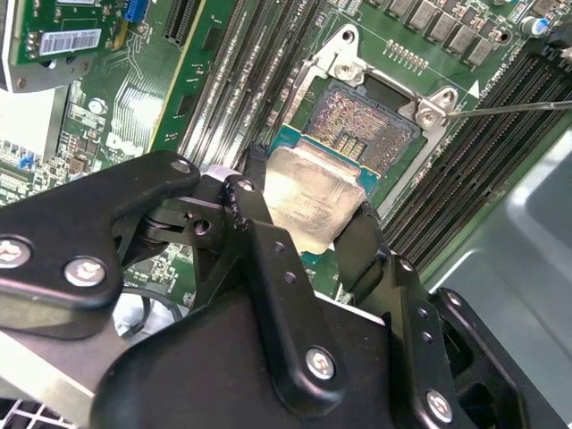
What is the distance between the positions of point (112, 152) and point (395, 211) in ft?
0.512

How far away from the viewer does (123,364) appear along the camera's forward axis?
2.13 inches

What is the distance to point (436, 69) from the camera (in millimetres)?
162

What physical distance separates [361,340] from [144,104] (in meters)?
0.150

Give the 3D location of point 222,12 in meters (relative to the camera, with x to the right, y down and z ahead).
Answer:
(-0.025, -0.079, 0.139)

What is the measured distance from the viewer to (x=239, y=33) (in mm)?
154

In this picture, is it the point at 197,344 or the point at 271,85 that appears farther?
the point at 271,85

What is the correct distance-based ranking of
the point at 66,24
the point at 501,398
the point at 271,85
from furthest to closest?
the point at 271,85
the point at 66,24
the point at 501,398

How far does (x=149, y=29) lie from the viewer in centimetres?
15.7

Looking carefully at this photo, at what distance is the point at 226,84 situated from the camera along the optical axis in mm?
165

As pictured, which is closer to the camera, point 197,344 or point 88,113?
point 197,344

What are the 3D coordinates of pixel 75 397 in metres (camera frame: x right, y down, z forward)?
(-0.032, 0.028, 0.053)

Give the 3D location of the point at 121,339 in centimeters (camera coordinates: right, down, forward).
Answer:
(-2.9, 2.2, 6.2)

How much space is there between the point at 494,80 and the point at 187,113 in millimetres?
144

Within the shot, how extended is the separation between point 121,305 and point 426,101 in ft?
0.783

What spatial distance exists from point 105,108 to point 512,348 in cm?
22.1

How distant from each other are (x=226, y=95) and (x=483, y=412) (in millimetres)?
153

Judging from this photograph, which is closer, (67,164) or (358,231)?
(358,231)

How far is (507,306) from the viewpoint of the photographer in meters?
0.167

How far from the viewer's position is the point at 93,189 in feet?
0.257

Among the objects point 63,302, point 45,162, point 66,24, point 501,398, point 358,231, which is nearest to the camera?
point 63,302

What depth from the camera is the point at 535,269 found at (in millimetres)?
161

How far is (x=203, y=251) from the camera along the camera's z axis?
108 millimetres
